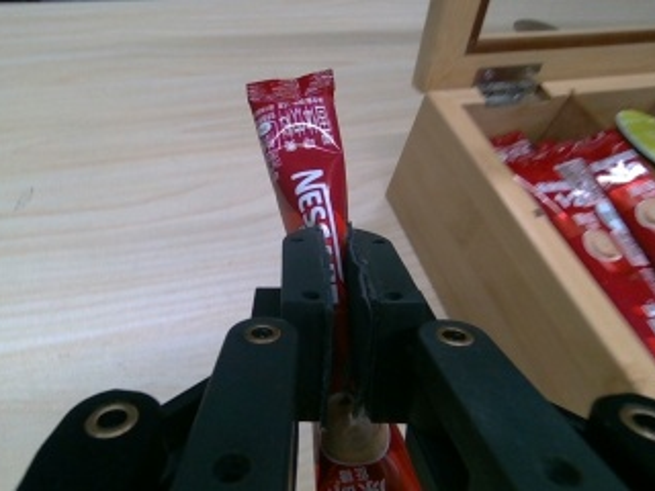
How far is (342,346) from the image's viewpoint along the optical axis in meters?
0.092

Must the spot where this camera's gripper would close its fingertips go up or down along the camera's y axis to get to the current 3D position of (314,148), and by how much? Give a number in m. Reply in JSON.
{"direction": "up", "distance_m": 0.032}

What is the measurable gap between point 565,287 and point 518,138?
4.23 inches

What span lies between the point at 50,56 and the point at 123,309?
0.222m

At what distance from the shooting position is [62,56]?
307mm

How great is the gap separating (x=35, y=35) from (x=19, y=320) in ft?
0.799

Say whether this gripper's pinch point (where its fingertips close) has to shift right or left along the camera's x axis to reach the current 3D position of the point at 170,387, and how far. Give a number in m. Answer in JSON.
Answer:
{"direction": "left", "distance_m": 0.069}

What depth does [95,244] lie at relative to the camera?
8.71 inches

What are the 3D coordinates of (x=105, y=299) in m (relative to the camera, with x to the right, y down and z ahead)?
(-0.106, 0.026, 0.205)

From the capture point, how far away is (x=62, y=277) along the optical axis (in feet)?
0.681

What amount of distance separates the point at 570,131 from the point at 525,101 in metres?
0.031

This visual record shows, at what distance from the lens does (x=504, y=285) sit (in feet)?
0.615

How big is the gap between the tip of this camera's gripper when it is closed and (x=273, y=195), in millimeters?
155

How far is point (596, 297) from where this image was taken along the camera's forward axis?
157 mm

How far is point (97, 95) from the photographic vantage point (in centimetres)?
28.9

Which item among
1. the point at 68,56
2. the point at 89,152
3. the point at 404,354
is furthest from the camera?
the point at 68,56

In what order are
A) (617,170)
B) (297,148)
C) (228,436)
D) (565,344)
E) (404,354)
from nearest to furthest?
(228,436), (404,354), (297,148), (565,344), (617,170)

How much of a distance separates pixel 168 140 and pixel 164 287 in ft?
0.352

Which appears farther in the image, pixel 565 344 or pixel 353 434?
pixel 565 344

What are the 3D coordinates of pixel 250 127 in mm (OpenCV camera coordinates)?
(-51, -78, 293)

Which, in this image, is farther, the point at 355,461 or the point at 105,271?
the point at 105,271

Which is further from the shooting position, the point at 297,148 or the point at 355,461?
the point at 297,148

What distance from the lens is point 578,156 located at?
21.0cm

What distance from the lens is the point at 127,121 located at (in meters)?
0.279

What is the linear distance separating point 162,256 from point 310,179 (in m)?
0.142

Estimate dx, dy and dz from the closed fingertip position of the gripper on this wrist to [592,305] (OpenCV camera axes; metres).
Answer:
(0.087, 0.013, 0.041)

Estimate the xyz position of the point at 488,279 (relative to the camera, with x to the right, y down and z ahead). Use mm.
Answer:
(69, 15, 196)
